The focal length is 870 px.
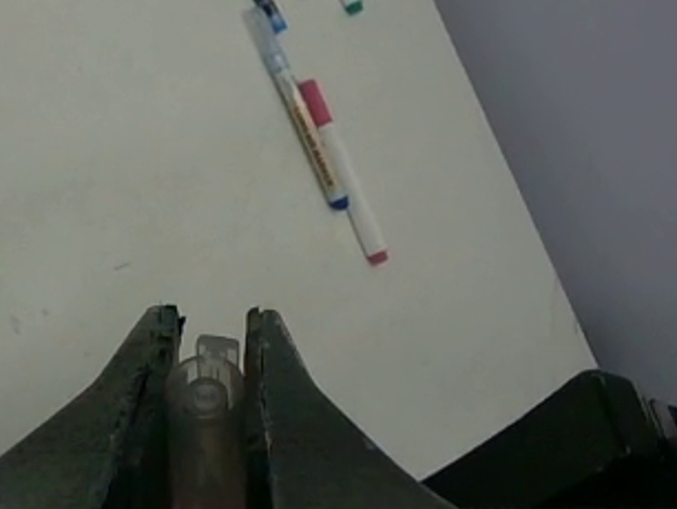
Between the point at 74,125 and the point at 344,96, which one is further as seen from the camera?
the point at 344,96

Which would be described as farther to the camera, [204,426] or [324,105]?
[324,105]

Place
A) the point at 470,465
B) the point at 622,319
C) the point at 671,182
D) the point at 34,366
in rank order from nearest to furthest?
the point at 470,465, the point at 34,366, the point at 671,182, the point at 622,319

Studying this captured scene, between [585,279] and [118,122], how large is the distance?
1.546 ft

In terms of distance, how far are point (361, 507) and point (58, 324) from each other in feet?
1.06

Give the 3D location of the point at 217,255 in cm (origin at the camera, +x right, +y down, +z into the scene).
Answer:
(-6.4, 0.0, 45.1)

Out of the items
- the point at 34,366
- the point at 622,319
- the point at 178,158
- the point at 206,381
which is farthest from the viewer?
the point at 622,319

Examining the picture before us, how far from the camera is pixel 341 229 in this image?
53.3 cm

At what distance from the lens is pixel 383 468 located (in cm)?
8.6

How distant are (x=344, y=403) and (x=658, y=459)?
0.33 m

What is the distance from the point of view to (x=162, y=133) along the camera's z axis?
44.6cm

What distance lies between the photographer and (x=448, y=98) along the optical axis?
0.67 meters

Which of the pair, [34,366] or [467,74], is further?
[467,74]

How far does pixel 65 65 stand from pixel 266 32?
0.509ft

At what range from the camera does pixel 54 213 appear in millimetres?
384

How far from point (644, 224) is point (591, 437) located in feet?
1.92

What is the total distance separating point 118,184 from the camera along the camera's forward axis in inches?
16.35

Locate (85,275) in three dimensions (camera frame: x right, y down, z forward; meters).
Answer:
(-0.116, 0.009, 0.388)

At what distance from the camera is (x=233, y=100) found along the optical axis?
1.616ft

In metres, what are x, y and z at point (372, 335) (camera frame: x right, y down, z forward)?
(0.020, 0.047, 0.526)

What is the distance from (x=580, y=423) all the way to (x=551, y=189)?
59.8 centimetres

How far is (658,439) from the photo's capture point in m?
0.17

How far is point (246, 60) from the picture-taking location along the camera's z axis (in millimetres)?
510
